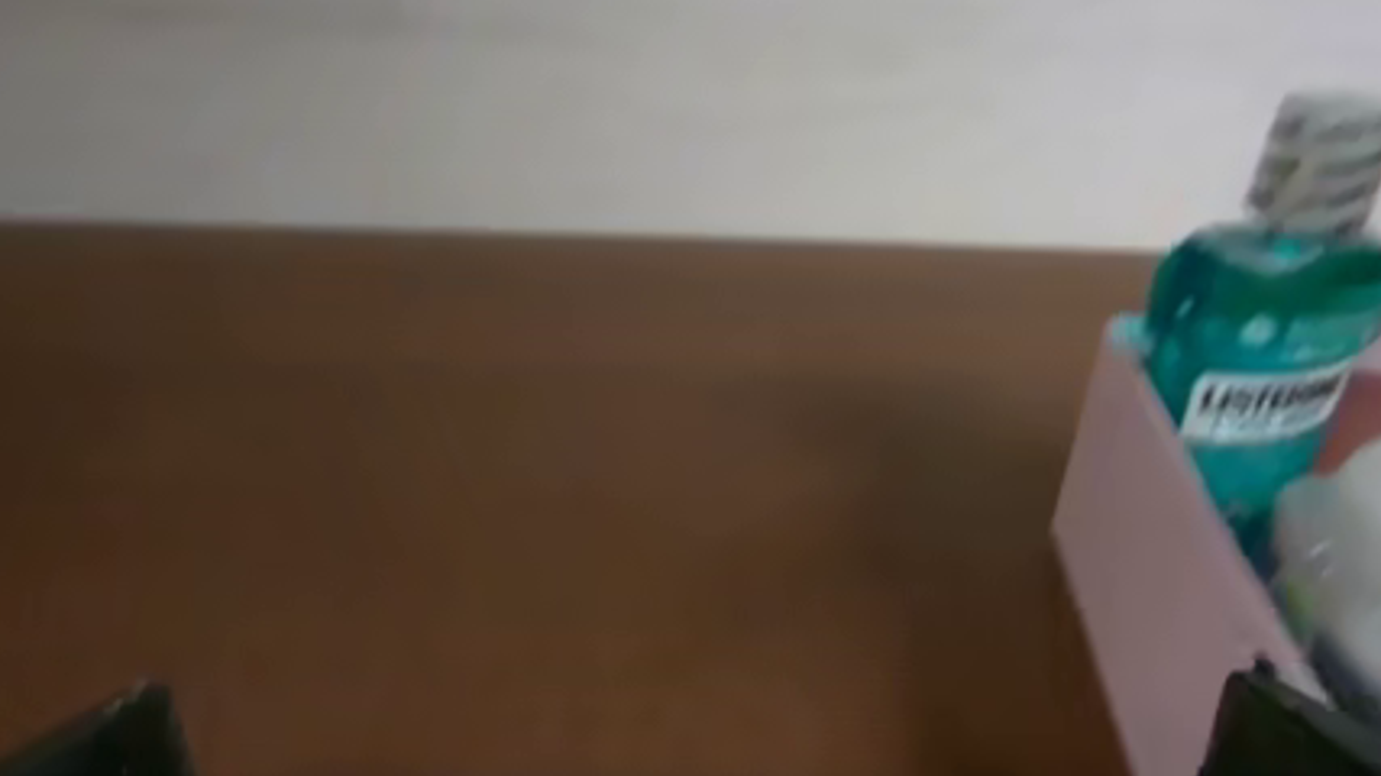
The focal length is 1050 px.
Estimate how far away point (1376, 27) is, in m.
0.57
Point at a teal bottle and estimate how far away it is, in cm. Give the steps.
Position in the image: (1275, 286)
Edges: (1166, 261), (1355, 353)
Apparent size = √((1355 − 1166)² + (353 − 261)²) = 210 px
Actual size ≈ 6.4 cm
Depth = focal length × actual size ÷ apparent size = 1050 × 6.4 ÷ 210 = 32.0 cm
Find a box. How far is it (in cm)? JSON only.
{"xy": [1169, 593], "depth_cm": 29.8}
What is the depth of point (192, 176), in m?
0.61
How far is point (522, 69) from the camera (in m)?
0.58
